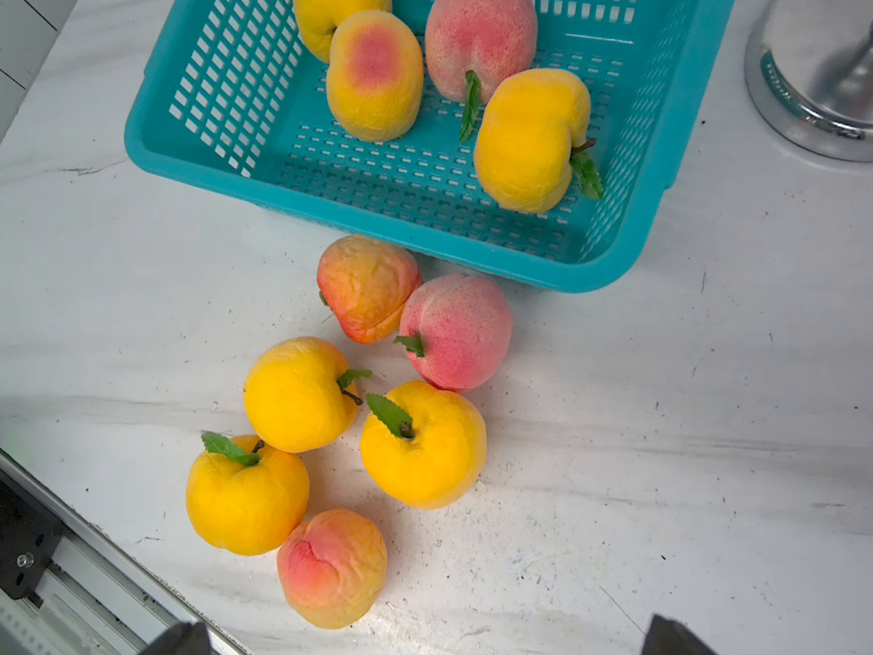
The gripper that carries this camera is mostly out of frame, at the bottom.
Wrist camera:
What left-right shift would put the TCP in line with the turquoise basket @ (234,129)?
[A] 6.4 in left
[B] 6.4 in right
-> [A] 6.4 in left
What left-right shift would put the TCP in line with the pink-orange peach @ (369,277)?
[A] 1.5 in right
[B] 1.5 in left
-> [B] 1.5 in left
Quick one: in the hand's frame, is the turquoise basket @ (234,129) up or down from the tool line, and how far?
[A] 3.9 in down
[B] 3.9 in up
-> [B] 3.9 in up
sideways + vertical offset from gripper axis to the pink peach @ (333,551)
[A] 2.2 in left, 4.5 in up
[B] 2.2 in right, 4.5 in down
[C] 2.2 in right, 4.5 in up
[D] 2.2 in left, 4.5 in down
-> [D] 2.2 in left, 4.5 in down
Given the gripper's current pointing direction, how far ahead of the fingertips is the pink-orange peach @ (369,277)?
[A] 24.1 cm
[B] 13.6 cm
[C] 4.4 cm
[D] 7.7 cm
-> [A] 24.1 cm
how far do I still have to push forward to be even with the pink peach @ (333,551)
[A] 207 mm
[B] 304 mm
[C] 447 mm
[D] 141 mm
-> [D] 141 mm
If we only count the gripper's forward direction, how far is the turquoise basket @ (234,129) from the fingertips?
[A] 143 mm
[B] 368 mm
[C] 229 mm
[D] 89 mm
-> [B] 368 mm
